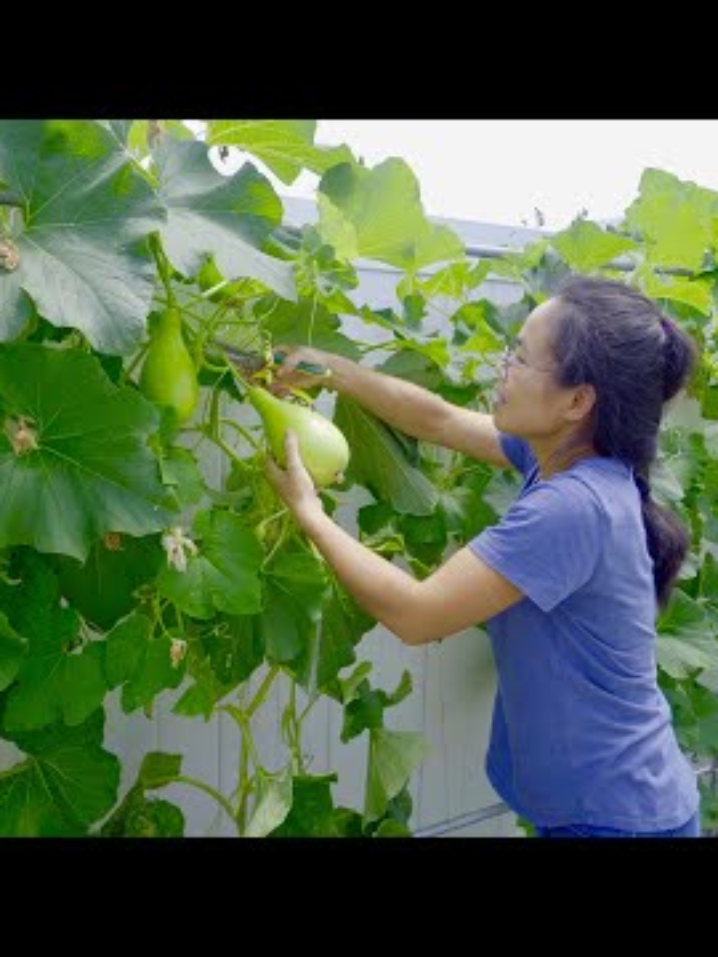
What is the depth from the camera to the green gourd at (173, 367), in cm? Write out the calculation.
Edges: (177, 311), (177, 424)
Real size across the view ~ 11.7 cm
Size in the image = 424 - 311 = 113 px
Focal length ~ 1070 px
Distance = focal length * real size / size in the image = 1070 * 11.7 / 113 = 110.8 cm
